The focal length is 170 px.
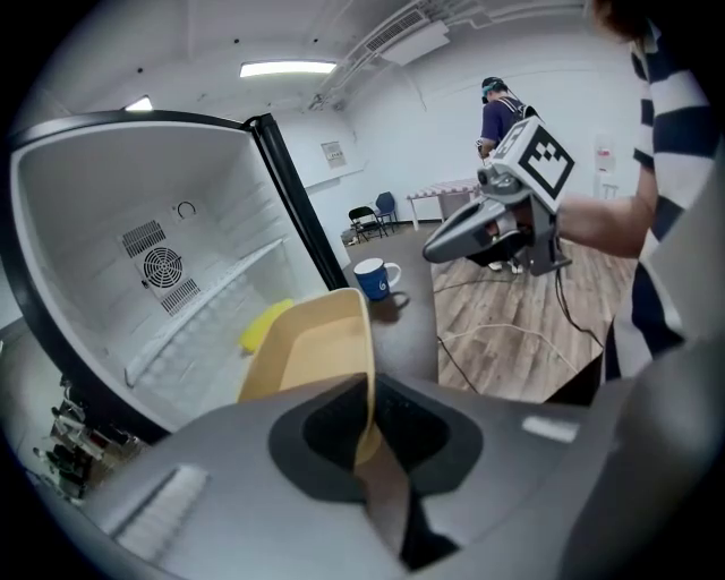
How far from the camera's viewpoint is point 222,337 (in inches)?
12.85

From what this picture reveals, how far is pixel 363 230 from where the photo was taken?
10.910ft

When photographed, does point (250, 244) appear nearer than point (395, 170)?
Yes

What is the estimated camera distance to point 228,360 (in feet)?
1.049

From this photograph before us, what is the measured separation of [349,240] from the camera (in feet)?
12.143

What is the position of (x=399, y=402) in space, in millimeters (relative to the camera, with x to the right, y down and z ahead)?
(18, 60, 80)

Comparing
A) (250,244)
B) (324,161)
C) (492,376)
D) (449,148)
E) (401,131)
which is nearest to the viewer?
(250,244)

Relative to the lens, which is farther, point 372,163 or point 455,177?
point 372,163

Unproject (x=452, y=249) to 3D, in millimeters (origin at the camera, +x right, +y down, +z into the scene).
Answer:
(98, -44, 177)

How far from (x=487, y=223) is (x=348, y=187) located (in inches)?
168.39

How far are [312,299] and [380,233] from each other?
141.64 inches

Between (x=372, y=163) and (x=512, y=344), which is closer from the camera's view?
(x=512, y=344)

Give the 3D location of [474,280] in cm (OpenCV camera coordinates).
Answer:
(110.0, -9.0, 155.5)

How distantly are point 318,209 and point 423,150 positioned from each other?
94.95 inches

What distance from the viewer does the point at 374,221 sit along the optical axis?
328.5cm

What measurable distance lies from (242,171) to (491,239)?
1.491 ft

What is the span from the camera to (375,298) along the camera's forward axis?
0.431 m

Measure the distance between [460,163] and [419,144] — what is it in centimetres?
86.0

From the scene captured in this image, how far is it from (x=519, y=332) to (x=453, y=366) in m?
0.563

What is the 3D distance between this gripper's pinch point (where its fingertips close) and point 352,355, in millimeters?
63

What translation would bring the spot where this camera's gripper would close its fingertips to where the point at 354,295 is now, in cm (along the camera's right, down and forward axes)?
(-2.0, -4.7, 7.9)

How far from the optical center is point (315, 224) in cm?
36.9

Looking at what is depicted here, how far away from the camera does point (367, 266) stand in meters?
0.413

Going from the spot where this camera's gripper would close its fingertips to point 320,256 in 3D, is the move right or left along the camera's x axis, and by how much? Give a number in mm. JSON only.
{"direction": "left", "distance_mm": 117}

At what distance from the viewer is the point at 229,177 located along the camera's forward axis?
0.915 ft

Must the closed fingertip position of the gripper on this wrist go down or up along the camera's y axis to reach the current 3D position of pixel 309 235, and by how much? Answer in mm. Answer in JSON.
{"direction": "up", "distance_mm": 178}

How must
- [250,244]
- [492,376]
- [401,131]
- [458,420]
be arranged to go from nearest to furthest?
[458,420] < [250,244] < [492,376] < [401,131]
